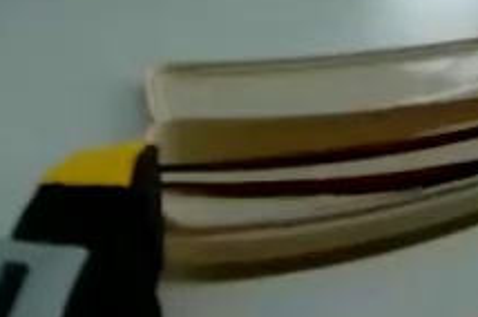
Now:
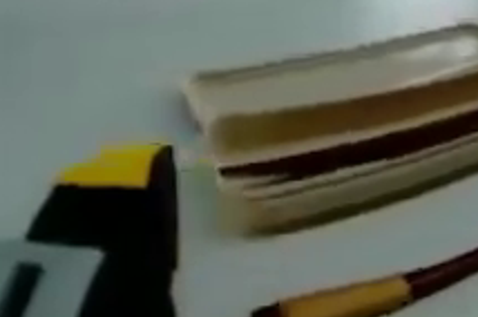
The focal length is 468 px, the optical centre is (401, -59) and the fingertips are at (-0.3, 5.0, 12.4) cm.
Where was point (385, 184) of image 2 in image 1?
[380, 225]
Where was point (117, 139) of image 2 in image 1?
[85, 133]
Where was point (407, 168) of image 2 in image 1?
[410, 207]
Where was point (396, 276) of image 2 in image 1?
out of view
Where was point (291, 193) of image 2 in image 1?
[256, 226]
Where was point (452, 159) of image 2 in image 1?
[468, 199]
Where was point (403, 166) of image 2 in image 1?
[404, 204]
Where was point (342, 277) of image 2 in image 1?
out of view
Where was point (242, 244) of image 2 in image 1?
[190, 286]
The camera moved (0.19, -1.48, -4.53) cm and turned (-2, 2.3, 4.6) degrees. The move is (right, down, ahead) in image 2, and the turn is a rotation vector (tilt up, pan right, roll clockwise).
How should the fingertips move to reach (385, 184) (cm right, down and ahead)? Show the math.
In image 1: (380, 225)
Lens distortion: too large to triangulate
Depth ≈ 18.3 cm
Right of the camera ≈ -0.7 cm
Down from the camera ≈ 10.5 cm
From the fingertips = (right, down, depth) − fingertips = (-0.7, 10.5, 18.3) − (-0.3, 5.0, 12.4) = (-0.4, 5.5, 5.9) cm
Is that point where the fingertips would close? no
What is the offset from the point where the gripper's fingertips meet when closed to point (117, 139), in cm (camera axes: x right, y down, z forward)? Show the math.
In image 1: (85, 133)
Lens distortion: too large to triangulate
Depth ≈ 18.2 cm
Right of the camera ≈ -13.8 cm
Down from the camera ≈ 9.6 cm
From the fingertips = (right, down, depth) − fingertips = (-13.8, 9.6, 18.2) − (-0.3, 5.0, 12.4) = (-13.5, 4.6, 5.8) cm
Is that point where the fingertips would close? no
